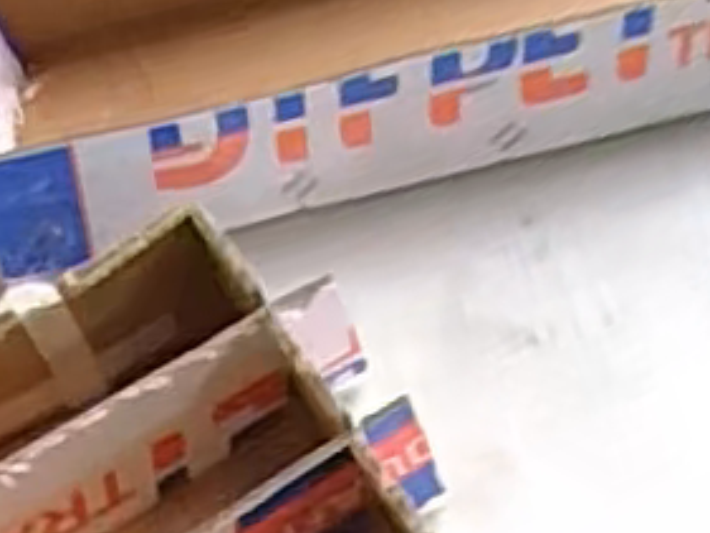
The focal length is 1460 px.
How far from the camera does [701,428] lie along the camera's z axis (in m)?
0.618

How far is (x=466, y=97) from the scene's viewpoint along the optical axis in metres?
0.666

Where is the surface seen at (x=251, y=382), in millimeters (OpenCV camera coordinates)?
(-41, 46, 595)

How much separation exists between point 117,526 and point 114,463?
43 mm

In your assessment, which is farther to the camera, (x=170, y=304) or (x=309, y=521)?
(x=170, y=304)

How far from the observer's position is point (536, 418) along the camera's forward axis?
24.62 inches

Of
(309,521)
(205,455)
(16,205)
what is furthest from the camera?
(16,205)

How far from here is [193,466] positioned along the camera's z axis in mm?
616

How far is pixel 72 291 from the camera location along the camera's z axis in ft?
1.998

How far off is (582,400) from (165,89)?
34.1 centimetres

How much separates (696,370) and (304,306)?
0.178 metres

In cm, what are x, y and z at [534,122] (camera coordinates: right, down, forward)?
(8.5, -6.8, 68.6)

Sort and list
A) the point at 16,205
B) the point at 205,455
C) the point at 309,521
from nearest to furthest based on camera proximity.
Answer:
the point at 309,521, the point at 205,455, the point at 16,205

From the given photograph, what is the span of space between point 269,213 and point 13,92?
0.161m

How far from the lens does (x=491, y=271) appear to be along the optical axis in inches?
26.22

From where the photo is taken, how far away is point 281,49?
0.833 m

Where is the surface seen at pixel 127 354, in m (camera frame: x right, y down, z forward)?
(-0.097, 0.038, 0.643)

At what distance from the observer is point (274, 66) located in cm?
84.3

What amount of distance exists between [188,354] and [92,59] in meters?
0.308

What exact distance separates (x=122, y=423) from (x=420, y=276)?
0.161 meters

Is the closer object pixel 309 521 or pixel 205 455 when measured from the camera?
pixel 309 521

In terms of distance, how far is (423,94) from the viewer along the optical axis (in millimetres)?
661

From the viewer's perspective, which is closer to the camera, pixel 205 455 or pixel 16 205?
pixel 205 455
